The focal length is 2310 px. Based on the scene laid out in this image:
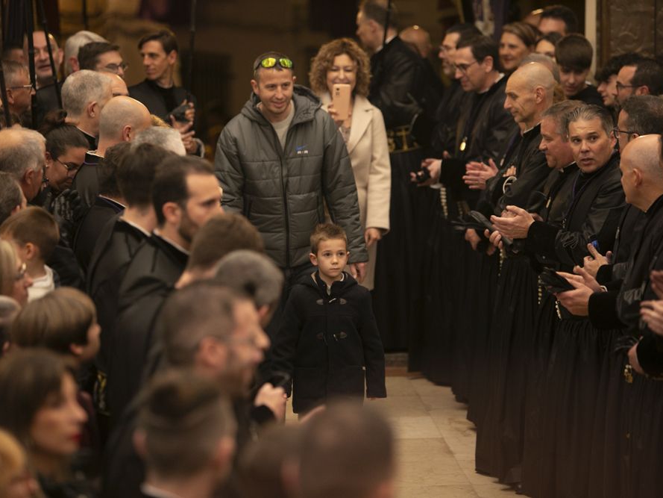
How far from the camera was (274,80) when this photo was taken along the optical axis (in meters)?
12.7

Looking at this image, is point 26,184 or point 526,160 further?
point 526,160

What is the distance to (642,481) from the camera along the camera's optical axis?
922cm

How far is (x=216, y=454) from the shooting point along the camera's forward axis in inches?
200

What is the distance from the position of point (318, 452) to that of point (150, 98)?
1116 cm

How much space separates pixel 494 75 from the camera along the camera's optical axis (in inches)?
594

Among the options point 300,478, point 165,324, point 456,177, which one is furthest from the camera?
point 456,177

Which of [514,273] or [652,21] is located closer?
[514,273]

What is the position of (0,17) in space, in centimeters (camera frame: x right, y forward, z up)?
(-226, 1577, 158)

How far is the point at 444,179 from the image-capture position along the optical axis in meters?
14.8

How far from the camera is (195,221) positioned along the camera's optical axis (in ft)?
24.6

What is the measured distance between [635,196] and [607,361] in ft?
3.88

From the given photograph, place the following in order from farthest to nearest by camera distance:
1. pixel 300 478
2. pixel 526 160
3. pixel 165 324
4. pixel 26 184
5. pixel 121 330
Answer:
pixel 526 160 > pixel 26 184 > pixel 121 330 > pixel 165 324 > pixel 300 478

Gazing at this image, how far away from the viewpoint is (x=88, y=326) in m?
6.99

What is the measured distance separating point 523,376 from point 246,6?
10233mm

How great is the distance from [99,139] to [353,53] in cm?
440

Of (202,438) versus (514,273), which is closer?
(202,438)

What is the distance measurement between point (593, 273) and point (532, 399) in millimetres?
1587

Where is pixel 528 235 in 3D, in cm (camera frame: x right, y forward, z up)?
(94, 1099, 6)

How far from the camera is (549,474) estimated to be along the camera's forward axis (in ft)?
36.6

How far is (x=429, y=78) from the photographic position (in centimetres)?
1749

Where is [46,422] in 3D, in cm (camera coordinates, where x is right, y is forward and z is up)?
(-69, 563, -42)

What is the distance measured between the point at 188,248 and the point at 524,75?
5.23 metres
